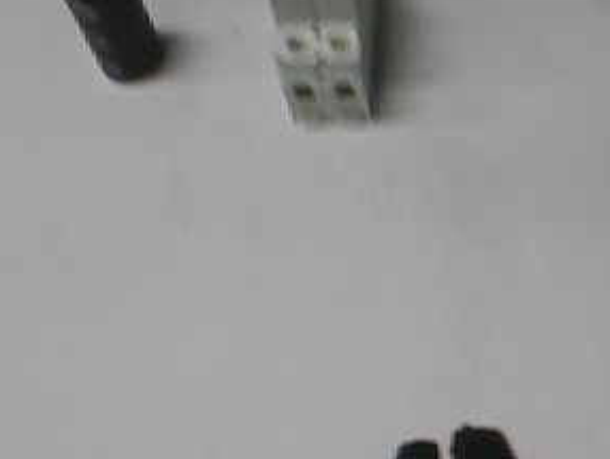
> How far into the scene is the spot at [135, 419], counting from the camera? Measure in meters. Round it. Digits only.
0.41
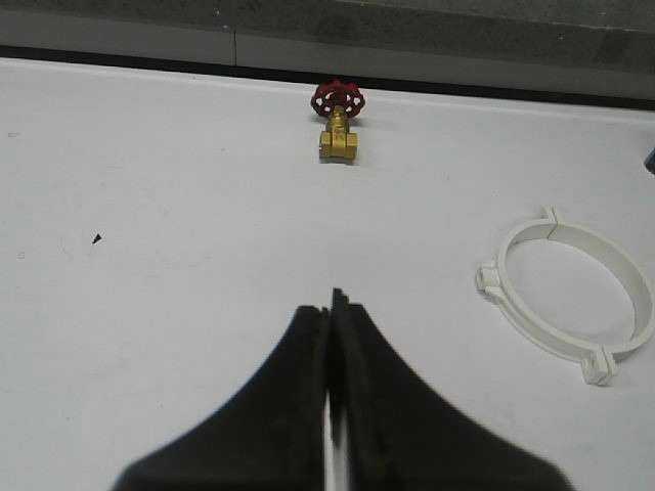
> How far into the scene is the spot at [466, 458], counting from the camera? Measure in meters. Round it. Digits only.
0.06
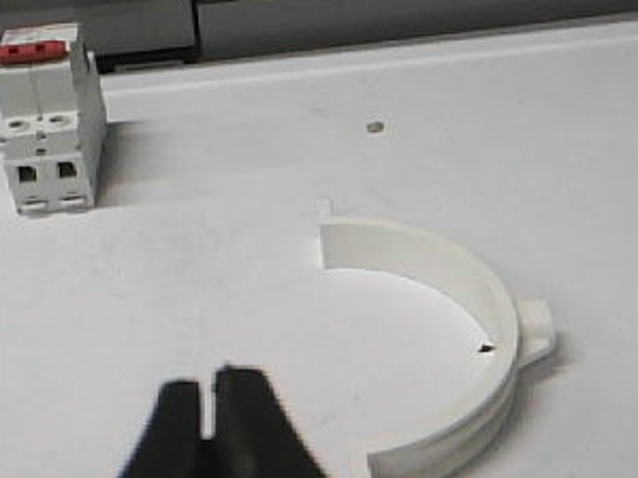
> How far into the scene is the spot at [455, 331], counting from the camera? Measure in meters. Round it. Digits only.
0.38
